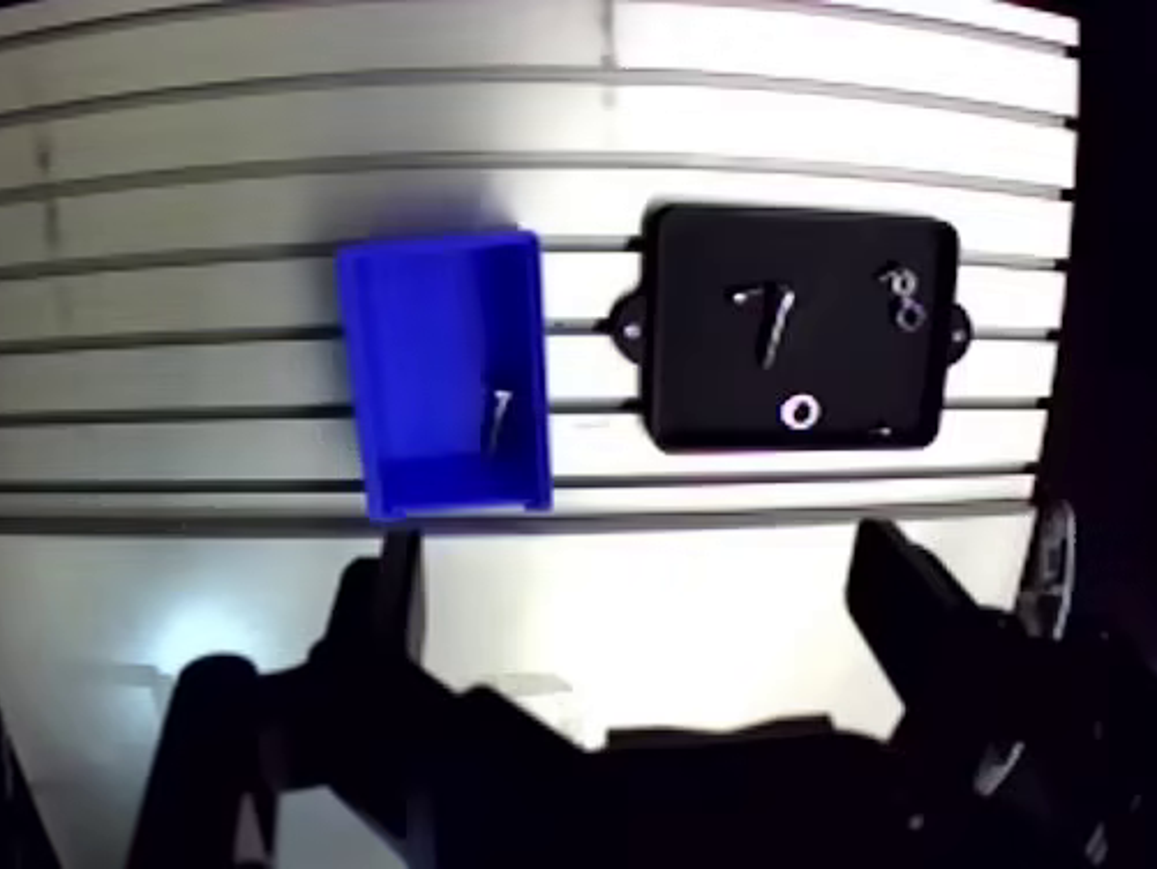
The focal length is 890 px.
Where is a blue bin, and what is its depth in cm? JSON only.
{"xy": [433, 324], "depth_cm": 52.2}
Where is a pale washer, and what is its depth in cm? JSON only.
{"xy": [797, 412], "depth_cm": 54.0}
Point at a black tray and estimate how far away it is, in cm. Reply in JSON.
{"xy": [712, 394], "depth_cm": 53.6}
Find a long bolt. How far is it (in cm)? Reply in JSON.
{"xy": [774, 324], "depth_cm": 51.4}
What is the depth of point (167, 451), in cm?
55.1
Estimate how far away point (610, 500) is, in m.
0.57
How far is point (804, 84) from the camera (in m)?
0.48
